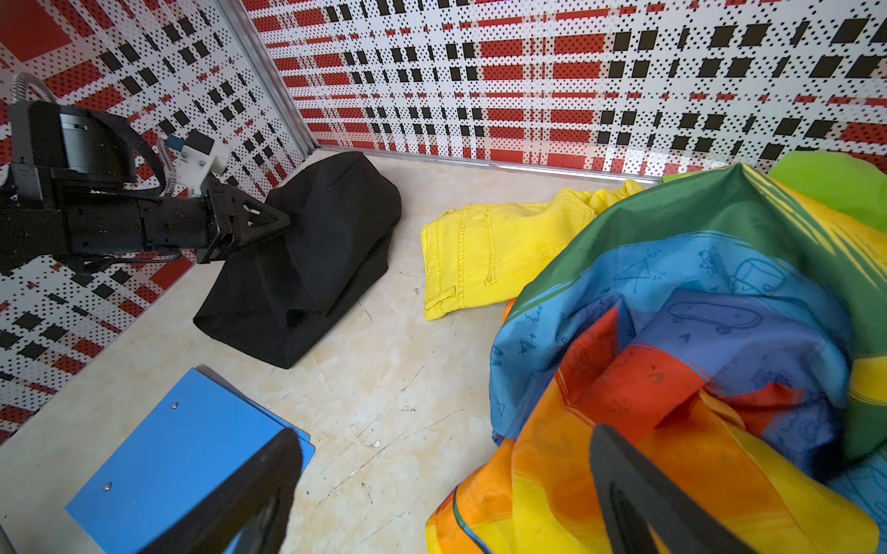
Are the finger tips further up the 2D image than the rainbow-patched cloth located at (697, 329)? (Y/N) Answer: N
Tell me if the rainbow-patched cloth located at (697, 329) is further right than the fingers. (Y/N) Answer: Y
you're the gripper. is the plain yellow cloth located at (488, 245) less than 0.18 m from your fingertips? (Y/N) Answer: N
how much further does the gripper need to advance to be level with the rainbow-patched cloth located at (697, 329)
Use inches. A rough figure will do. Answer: 3
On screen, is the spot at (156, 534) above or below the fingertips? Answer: below
